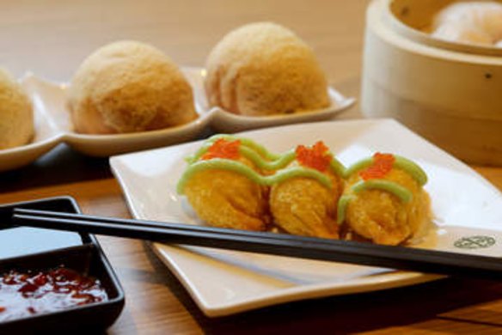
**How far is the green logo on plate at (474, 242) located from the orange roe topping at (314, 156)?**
8.5 cm

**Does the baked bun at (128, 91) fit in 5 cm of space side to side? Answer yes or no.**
no

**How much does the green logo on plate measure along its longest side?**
1.9 cm

